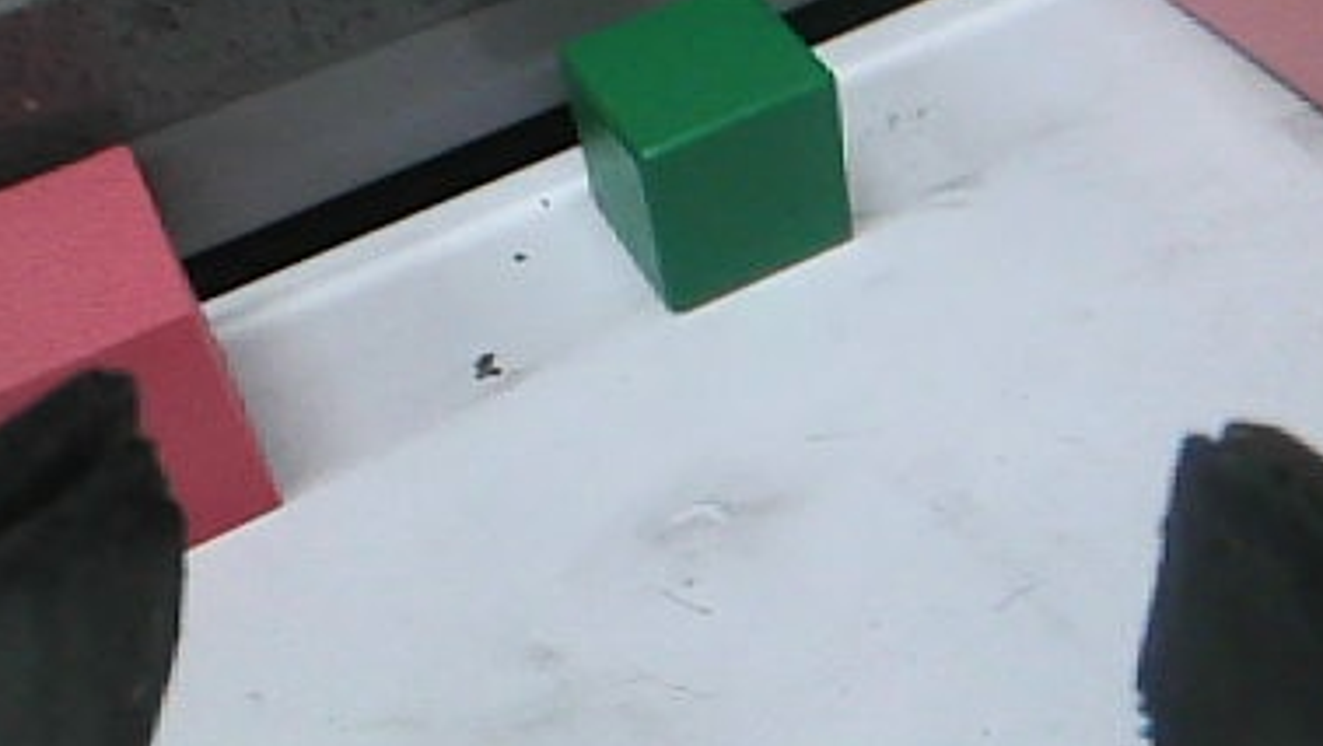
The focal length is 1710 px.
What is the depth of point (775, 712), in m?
0.315
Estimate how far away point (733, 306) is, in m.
0.395
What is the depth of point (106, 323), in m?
0.328
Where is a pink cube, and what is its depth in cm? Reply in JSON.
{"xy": [43, 281], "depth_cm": 33.9}
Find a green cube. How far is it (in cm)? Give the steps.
Location: (705, 106)
Edges: (659, 8), (772, 272)
Size in the image = √((772 − 659)² + (272 − 8)²) = 287 px
True size ≈ 6.6 cm
Depth = focal length × true size / size in the image = 1710 × 6.6 / 287 = 39.3 cm
